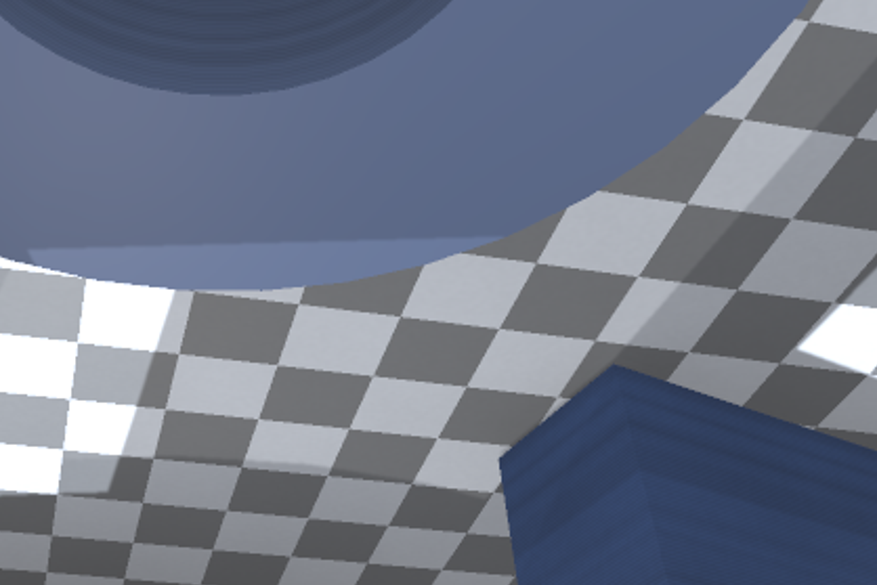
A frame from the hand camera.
In gripper coordinates, how is the block offset from the fingertips? Answer in a sentence. Shift 0.030 m to the right, 0.010 m down and 0.007 m forward.
Along the direction of approach, how far does the spot at pixel (x=863, y=300) lie ahead of the tips? Tell me briefly. Approx. 0.017 m.
Is the pointing axis of your fingers within 0.018 m of the spot at pixel (x=720, y=502)? (yes/no) No
By how much should the gripper move forward to bring its tips level with the spot at pixel (x=720, y=502)? Answer in a sentence. That'd be 0.008 m.
From the wrist camera's point of view, how high or low is the spot at pixel (x=863, y=300) relative to the gripper's aim? Tell me briefly. A correction of 0.008 m up.
how far left or right do the fingers have to go to be in line with the spot at pixel (x=863, y=300)
Answer in a sentence. That's 0.046 m to the right.
